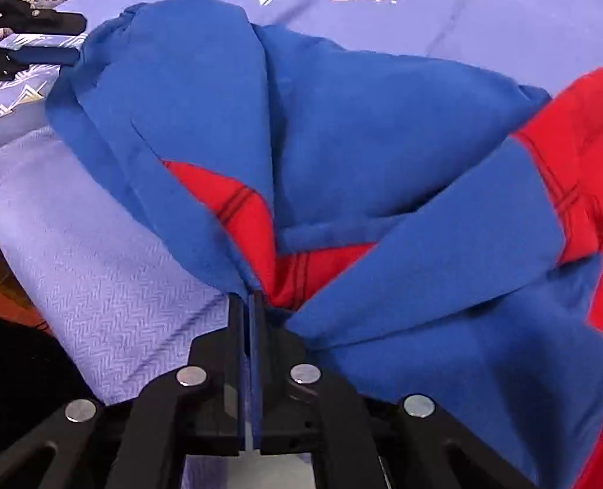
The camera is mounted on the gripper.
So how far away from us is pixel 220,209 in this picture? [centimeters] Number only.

14.3

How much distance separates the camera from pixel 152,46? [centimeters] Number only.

20.7

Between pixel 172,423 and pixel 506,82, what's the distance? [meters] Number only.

0.168

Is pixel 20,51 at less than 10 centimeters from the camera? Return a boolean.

false

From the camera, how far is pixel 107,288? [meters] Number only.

0.137

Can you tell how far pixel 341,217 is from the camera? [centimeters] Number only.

14.8

